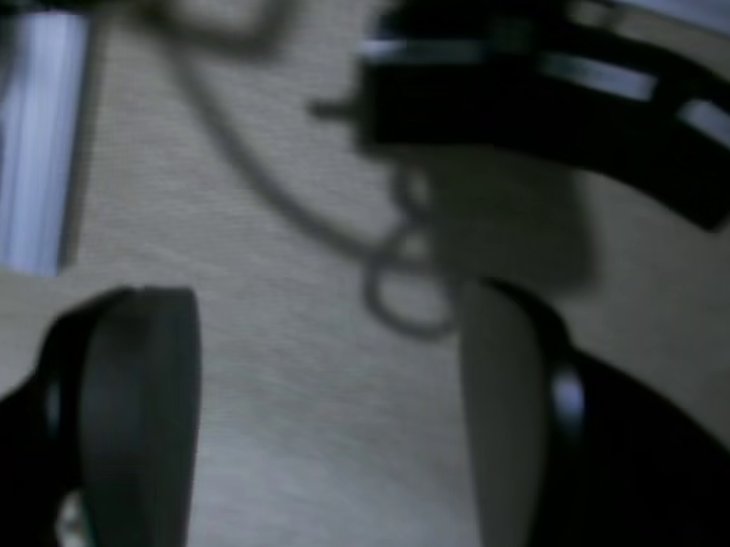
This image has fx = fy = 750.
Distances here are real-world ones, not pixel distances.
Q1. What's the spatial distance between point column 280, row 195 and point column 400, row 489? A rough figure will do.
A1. Approximately 15 centimetres

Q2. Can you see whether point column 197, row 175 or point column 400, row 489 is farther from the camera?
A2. Point column 400, row 489

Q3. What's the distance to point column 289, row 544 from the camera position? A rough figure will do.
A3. Approximately 36 centimetres

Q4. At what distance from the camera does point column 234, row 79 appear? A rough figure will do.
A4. Approximately 30 centimetres

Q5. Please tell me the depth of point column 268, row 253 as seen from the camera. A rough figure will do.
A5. Approximately 32 centimetres

